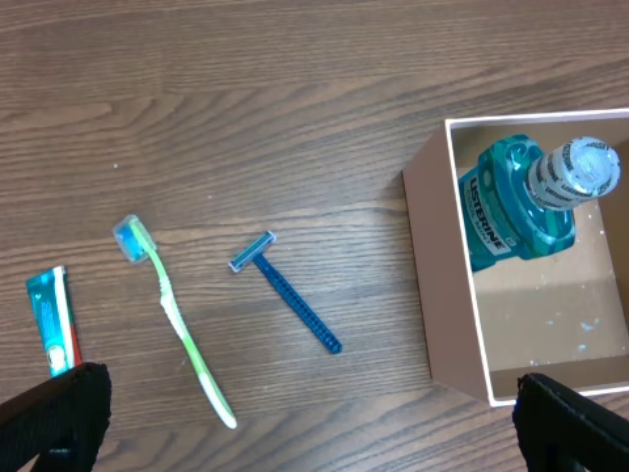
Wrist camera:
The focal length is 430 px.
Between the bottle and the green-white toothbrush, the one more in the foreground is the bottle.
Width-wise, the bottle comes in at 9.4 centimeters.
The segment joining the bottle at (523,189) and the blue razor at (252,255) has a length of 20.2 centimeters.
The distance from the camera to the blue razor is 34.5 centimeters.
